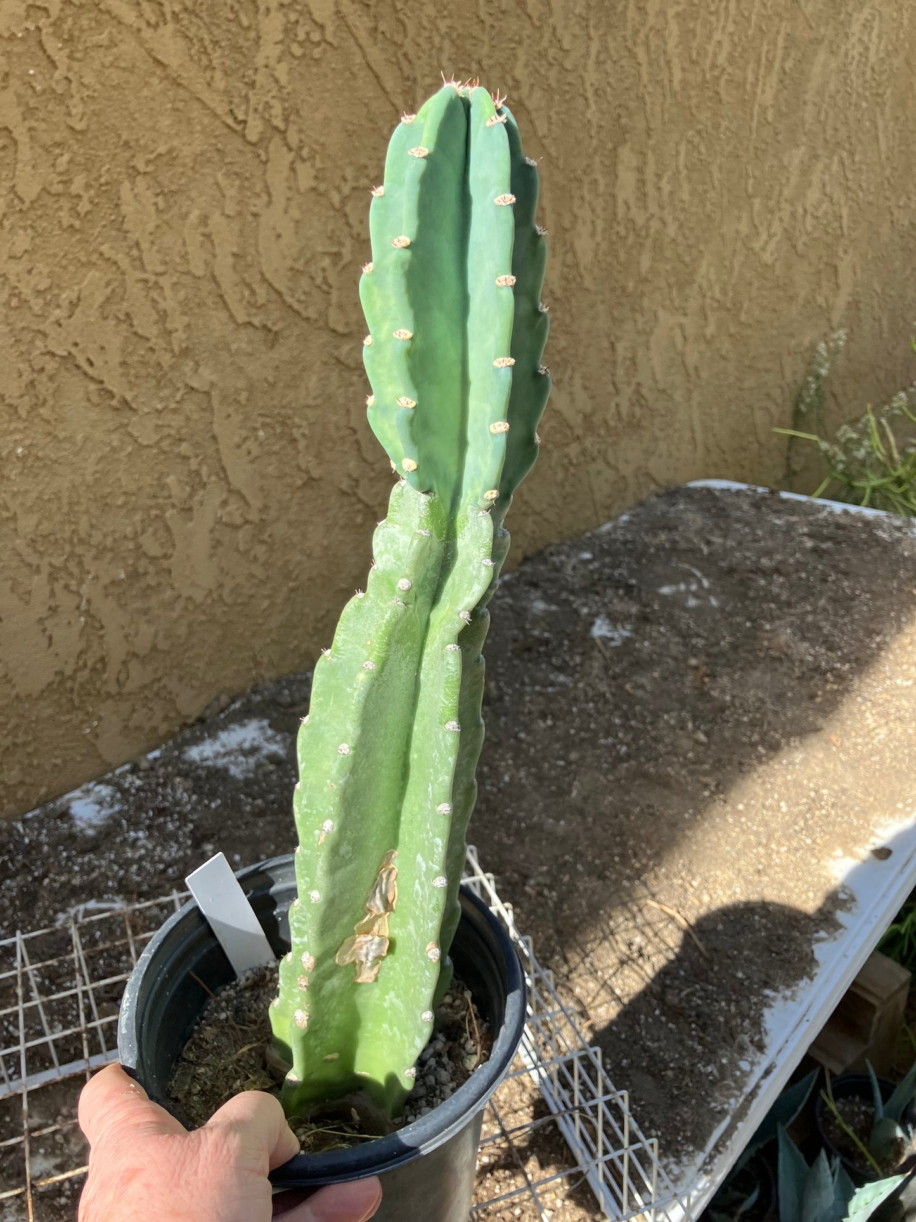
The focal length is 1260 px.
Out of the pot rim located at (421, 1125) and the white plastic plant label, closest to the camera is the pot rim.
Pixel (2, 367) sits 74.5 cm from the camera.
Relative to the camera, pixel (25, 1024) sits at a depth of 68.8 cm.
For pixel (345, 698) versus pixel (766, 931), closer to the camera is pixel (345, 698).
